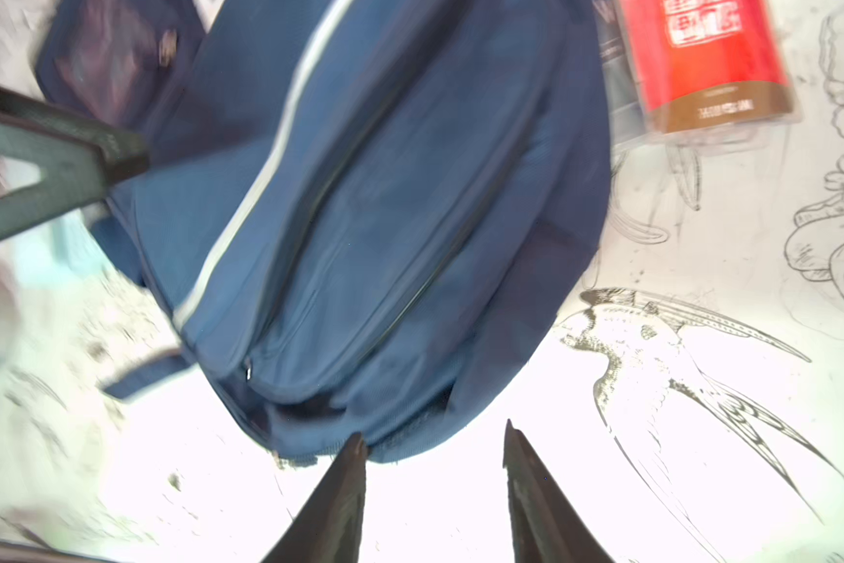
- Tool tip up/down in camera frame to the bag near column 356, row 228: up
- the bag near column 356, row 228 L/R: left
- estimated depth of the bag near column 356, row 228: 13.9 centimeters
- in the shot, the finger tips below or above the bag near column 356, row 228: below
